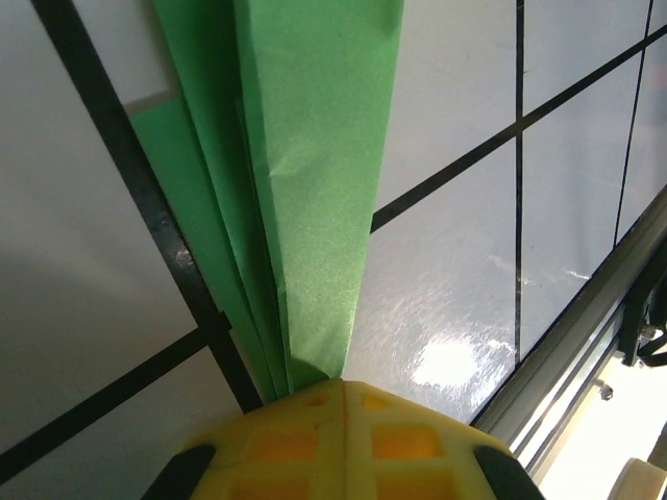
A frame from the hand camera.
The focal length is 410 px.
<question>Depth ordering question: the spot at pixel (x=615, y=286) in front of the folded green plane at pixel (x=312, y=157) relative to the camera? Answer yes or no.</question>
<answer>No</answer>
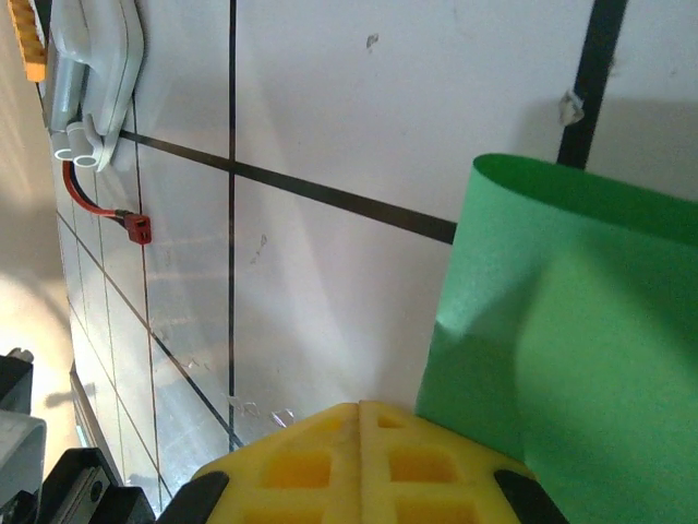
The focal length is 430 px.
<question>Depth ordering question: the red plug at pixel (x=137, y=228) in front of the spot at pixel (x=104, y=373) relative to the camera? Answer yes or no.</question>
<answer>Yes</answer>
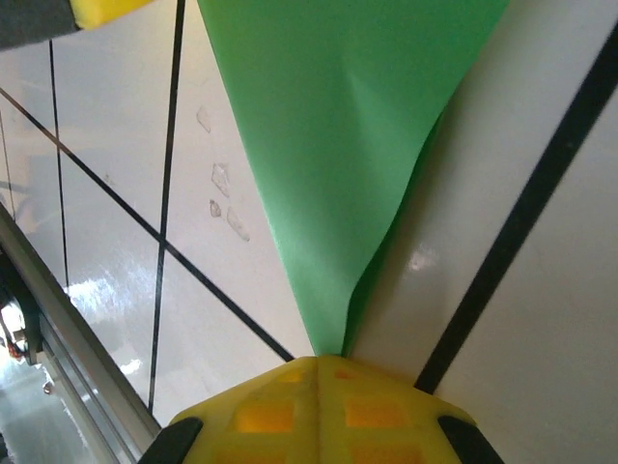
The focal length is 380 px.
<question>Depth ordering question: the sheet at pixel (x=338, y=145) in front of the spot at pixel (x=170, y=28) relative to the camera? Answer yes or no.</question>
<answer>Yes</answer>
